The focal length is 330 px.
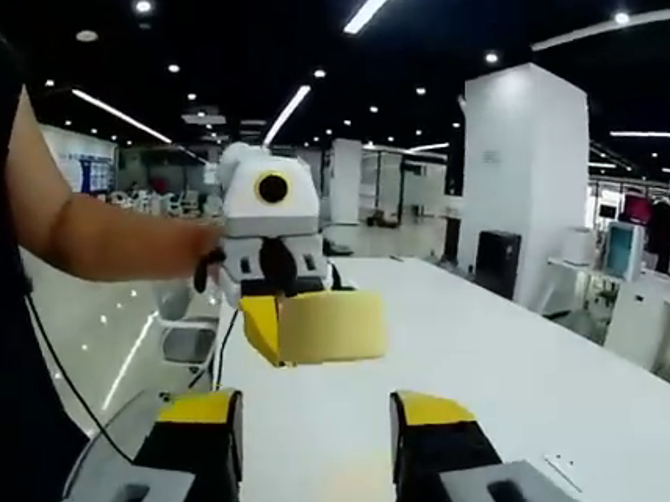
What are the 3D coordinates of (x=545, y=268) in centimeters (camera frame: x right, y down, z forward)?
(204.2, 16.7, 273.9)

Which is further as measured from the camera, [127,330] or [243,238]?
[127,330]

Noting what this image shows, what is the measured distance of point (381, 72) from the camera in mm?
3683

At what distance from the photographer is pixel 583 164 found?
2706 millimetres

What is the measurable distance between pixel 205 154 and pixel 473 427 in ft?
22.585

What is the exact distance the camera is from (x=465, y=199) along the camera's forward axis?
3.483 m

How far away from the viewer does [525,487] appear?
48mm

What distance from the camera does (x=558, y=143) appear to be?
8.413 ft

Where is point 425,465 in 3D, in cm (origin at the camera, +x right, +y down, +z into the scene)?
(2.3, 5.2, 6.7)

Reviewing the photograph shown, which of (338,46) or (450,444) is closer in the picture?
(450,444)

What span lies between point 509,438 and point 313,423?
15.39 inches

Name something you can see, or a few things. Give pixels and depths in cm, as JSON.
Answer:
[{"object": "white table", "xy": [573, 405], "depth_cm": 56.7}]

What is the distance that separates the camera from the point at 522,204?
8.858ft

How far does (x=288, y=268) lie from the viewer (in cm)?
24.8

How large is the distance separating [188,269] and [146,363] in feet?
7.677

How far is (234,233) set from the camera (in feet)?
0.838

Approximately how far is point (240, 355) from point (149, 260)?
0.548 metres

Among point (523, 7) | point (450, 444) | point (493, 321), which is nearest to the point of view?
point (450, 444)
